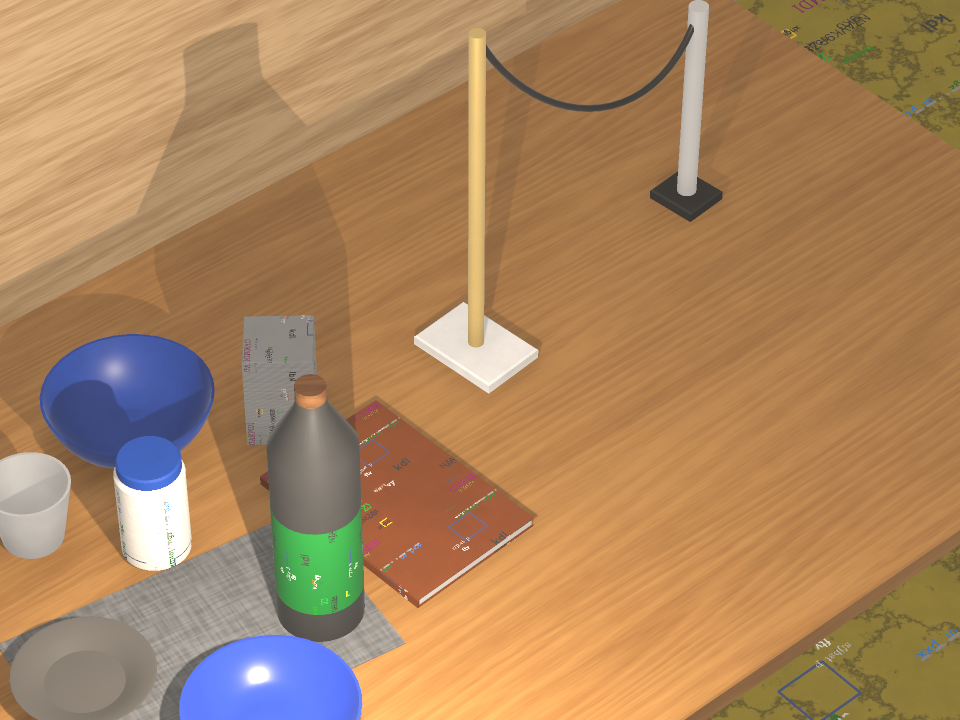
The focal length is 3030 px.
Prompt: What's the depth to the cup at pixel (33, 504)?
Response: 10.2 feet

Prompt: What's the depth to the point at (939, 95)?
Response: 15.6 feet

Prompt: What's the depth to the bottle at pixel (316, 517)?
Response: 9.4 feet

